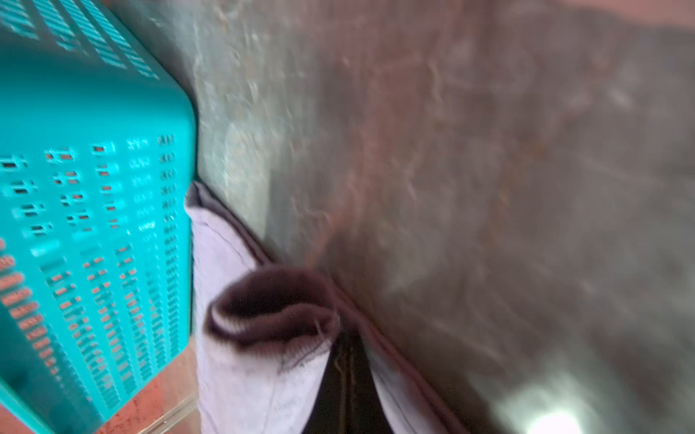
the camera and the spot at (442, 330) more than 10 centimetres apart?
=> no
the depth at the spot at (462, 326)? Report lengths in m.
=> 0.071 metres
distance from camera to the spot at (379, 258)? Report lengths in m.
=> 0.085 metres
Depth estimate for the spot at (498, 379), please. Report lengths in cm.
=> 6.8 centimetres
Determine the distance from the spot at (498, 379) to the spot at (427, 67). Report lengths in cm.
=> 8.1 centimetres
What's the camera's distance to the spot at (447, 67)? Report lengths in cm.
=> 5.9 centimetres
